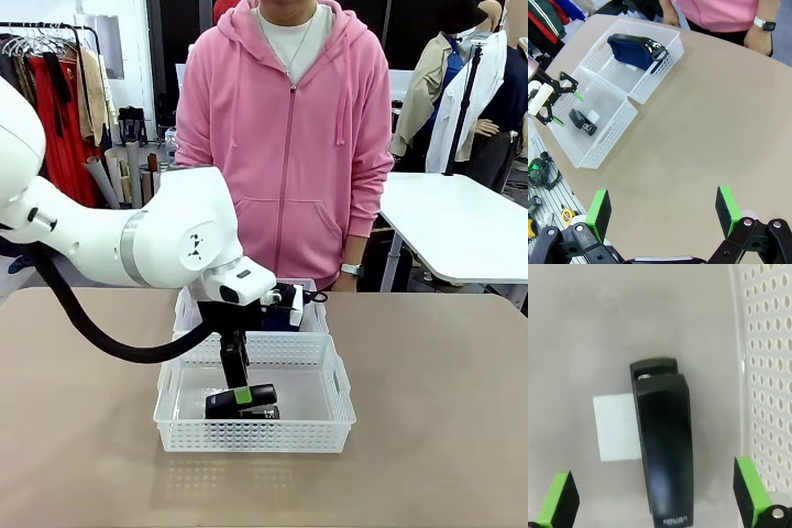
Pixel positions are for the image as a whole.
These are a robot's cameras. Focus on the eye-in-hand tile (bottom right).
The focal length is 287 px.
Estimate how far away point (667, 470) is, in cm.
16.2
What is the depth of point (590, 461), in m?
0.212
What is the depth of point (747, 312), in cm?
18.6
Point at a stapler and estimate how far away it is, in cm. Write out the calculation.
Location: (662, 444)
Edge pixels: (640, 447), (692, 439)
Span in pixels = √((692 − 640)² + (447 − 439)²) = 53 px
Real span ≈ 2.9 cm
Depth = focal length × real span / span in pixels = 287 × 2.9 / 53 = 15.7 cm
